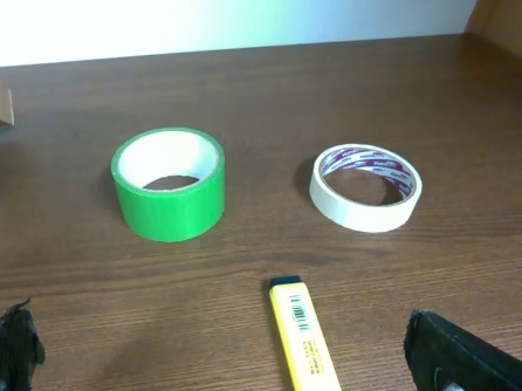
Would someone who claims the green tape roll lies left of the image centre be mistaken?
No
If the camera rolled a half turn around its lens axis, which side of the image would the green tape roll be on, left or right?
Right
